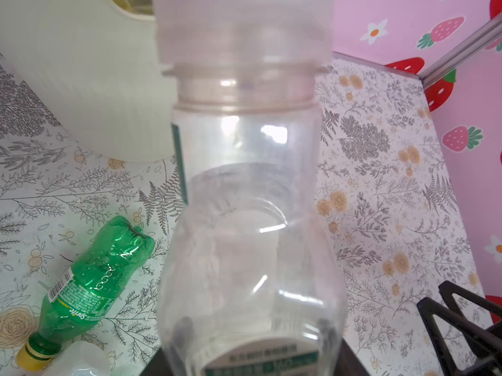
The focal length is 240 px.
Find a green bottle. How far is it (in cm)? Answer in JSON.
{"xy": [79, 299], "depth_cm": 24.5}
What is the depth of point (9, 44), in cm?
16.7
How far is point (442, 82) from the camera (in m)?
0.71
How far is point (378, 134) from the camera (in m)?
0.57
